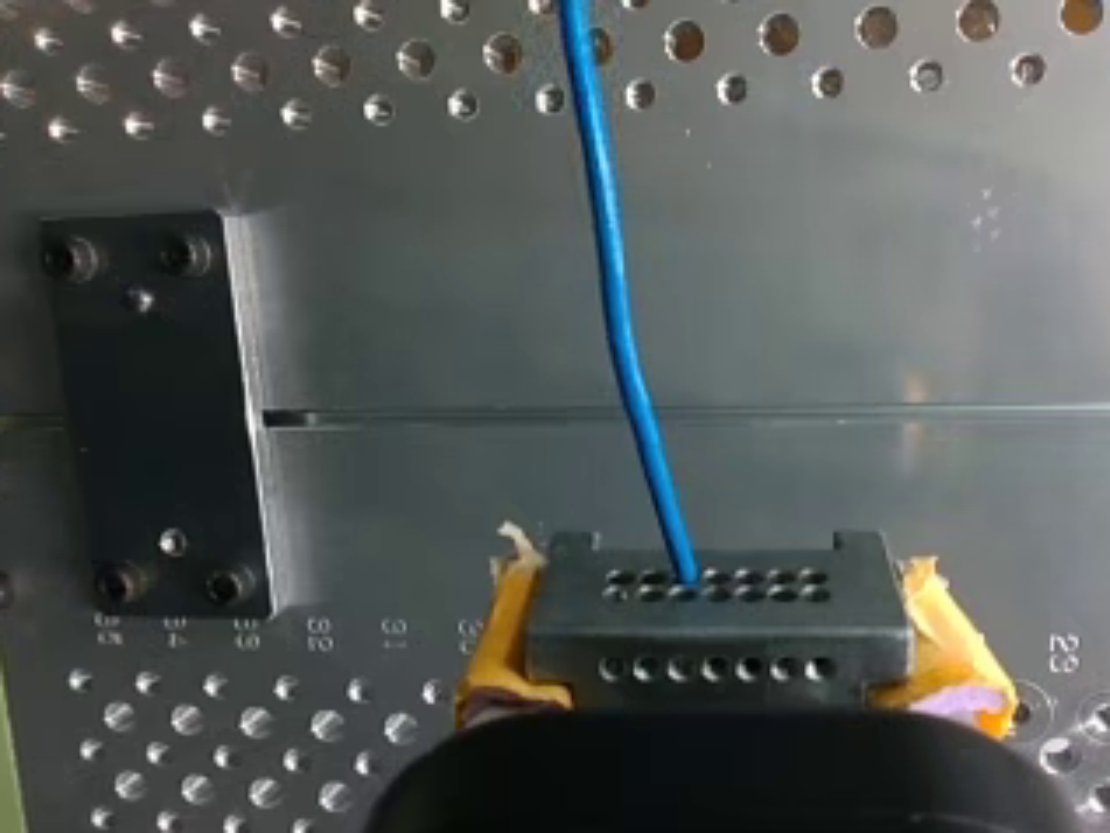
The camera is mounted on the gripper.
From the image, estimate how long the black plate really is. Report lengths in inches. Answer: 3.9
